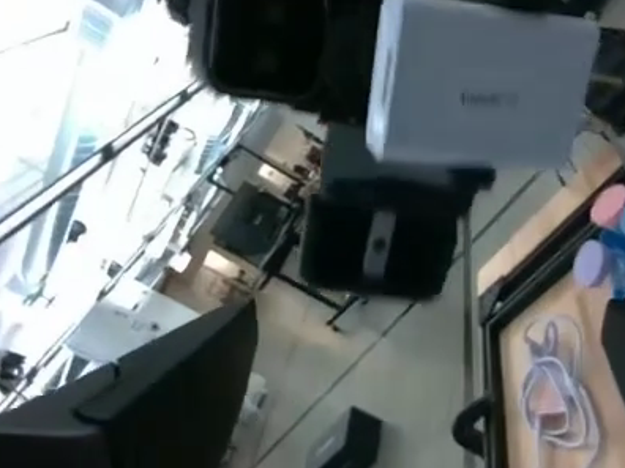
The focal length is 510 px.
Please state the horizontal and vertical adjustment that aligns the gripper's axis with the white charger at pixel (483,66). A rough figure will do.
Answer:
right: 0.01 meters / up: 0.05 meters
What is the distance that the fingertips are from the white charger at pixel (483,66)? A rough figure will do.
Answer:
roughly 0.06 meters
